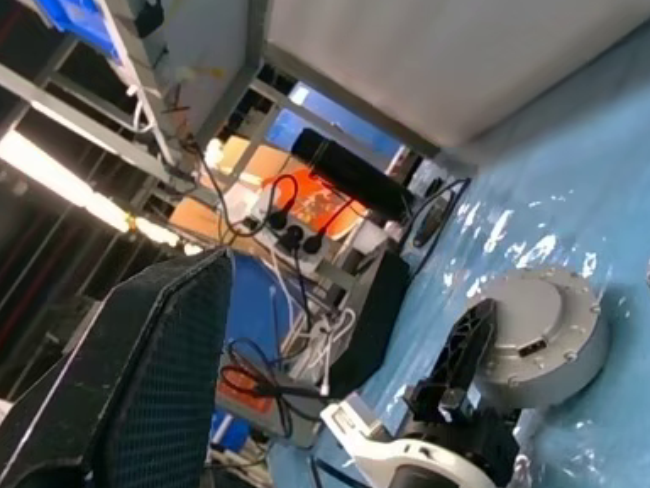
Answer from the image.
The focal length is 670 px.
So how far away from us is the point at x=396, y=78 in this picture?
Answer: Roughly 41.3 in
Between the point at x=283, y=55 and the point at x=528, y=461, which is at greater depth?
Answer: The point at x=283, y=55
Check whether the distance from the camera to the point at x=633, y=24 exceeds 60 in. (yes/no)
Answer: No
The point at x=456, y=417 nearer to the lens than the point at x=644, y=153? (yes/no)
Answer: Yes
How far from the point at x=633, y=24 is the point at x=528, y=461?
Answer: Roughly 19.7 in
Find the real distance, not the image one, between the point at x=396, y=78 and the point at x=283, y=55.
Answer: Roughly 8.5 in
